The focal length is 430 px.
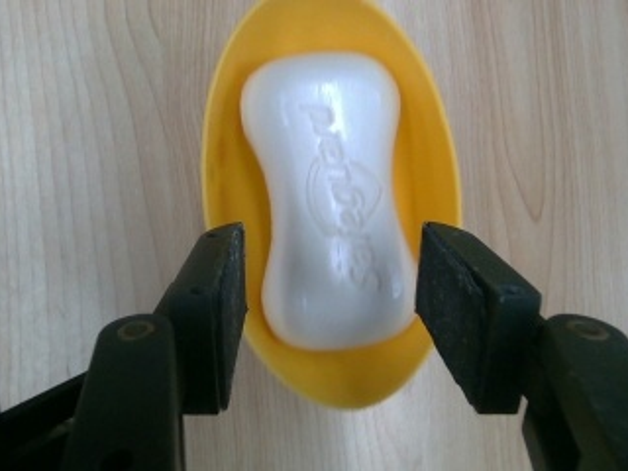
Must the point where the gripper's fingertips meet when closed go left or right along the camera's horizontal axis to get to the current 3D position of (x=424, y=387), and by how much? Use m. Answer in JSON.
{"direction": "right", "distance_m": 0.042}

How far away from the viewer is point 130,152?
17.6cm

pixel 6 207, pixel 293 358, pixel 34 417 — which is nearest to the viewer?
pixel 34 417

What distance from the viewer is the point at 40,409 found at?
0.201ft

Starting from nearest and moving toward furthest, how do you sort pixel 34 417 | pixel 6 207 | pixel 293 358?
pixel 34 417
pixel 293 358
pixel 6 207

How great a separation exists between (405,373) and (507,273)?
54 mm

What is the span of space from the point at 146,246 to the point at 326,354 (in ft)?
0.32

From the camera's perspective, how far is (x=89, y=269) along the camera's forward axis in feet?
0.57

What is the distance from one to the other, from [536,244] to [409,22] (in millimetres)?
110

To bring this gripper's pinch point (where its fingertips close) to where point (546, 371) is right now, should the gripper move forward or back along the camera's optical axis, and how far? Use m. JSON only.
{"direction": "back", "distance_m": 0.046}

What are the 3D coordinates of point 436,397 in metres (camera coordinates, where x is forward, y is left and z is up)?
(0.182, -0.052, -0.068)

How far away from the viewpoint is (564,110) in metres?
0.19

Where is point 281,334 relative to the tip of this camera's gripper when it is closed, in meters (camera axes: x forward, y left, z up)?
(0.005, 0.014, -0.021)

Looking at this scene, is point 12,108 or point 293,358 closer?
point 293,358

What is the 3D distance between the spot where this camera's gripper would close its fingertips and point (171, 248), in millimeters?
91

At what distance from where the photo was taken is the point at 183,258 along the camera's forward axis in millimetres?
176

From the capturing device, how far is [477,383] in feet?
0.25

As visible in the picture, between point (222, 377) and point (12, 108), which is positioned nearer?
point (222, 377)

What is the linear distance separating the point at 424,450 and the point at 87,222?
171mm

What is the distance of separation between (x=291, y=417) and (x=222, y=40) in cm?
16.1

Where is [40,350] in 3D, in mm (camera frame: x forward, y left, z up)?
(173, 114, -48)

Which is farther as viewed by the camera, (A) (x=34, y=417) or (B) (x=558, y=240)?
(B) (x=558, y=240)

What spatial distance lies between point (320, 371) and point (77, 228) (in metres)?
0.12

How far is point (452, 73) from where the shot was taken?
0.604ft

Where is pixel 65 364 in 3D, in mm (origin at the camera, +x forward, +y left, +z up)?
(173, 104, -54)

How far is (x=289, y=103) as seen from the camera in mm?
117

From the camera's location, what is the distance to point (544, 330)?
6.9 cm
